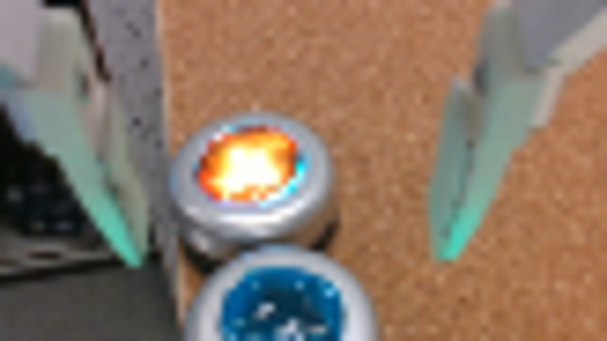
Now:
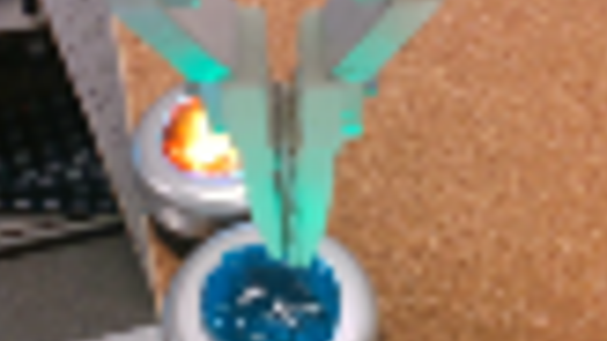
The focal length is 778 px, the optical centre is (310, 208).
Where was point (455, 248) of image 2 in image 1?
[457, 284]
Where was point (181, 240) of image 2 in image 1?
[208, 262]
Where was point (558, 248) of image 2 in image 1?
[555, 289]
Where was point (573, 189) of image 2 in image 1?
[573, 236]
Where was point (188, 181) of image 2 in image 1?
[217, 207]
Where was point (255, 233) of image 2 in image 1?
[273, 258]
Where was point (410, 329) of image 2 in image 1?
out of view
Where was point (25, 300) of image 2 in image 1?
[58, 320]
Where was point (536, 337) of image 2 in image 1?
out of view
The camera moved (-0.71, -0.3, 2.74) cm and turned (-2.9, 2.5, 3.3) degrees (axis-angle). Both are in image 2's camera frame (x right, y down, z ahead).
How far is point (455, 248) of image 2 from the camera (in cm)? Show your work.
In image 1: (457, 284)
Lens distortion: small
Corrected for the turn = (457, 284) rotated by (2.9, -2.5, -3.3) degrees = (425, 237)
Parallax in x = 425 − 455 = -30 px
Pixels from centre = 425 − 310 = 115 px
Depth = (focal length × move right − pixels from centre × move ahead) / parallax = (778 × (-0.71) − 115 × 2.74) / (-30) = (-552.38 − 315.1) / (-30) = -867.48 / (-30) = 28.9 cm
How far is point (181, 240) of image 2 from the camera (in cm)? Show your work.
In image 1: (208, 262)
Lens distortion: small
Corrected for the turn = (208, 262) rotated by (2.9, -2.5, -3.3) degrees = (176, 230)
Parallax in y = 230 − 240 = -10 px
Pixels from centre = 230 − 208 = 22 px
Depth = (focal length × move down − pixels from centre × move ahead) / parallax = (778 × (-0.3) − 22 × 2.74) / (-10) = (-233.4 − 60.28) / (-10) = -293.68 / (-10) = 29.4 cm
